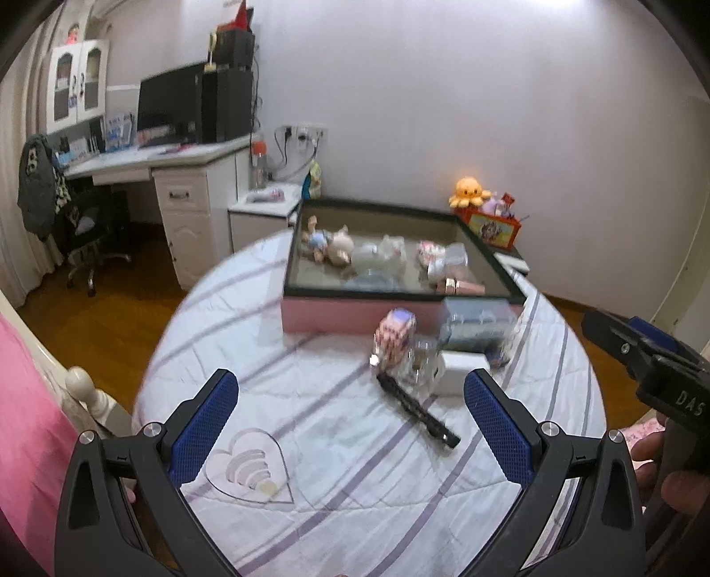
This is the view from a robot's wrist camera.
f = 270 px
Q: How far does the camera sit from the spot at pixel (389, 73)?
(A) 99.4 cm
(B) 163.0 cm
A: (A)
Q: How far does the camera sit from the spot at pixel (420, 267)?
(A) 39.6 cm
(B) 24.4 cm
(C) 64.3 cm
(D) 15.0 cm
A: (A)
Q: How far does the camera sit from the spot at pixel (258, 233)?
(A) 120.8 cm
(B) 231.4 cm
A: (A)
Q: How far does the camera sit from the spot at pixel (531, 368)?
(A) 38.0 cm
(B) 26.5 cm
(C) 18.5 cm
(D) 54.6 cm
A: (B)
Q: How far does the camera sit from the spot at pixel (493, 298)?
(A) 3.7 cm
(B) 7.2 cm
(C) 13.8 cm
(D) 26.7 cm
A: (D)
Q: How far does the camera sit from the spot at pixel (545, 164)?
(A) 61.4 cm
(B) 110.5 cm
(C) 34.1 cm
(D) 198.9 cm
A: (B)
